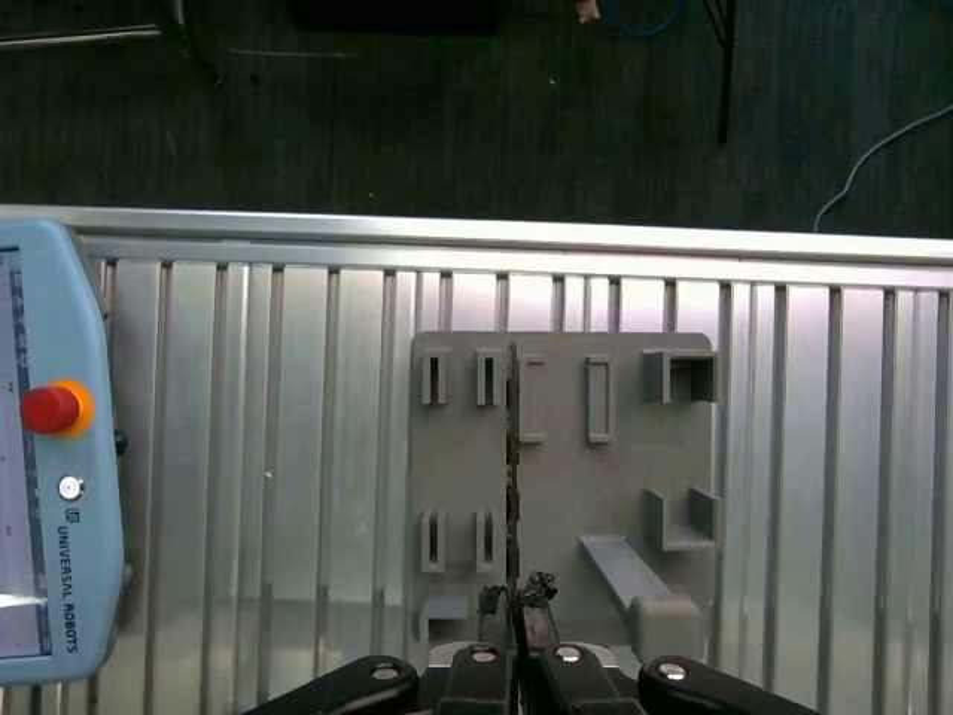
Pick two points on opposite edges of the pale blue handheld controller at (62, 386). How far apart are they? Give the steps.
True size ≈ 28.8 cm
Opposite edges: (62, 227), (62, 682)
Size in pixels = 682 - 227 = 455 px
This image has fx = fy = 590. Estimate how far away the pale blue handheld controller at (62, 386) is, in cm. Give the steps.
Depth = focal length × true size / size in pixels = 590 × 28.8 / 455 = 37.3 cm
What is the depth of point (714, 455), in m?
0.418
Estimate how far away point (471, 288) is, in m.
0.415
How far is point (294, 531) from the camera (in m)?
0.412
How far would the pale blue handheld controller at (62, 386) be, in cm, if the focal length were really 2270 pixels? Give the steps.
Depth = focal length × true size / size in pixels = 2270 × 28.8 / 455 = 143.7 cm
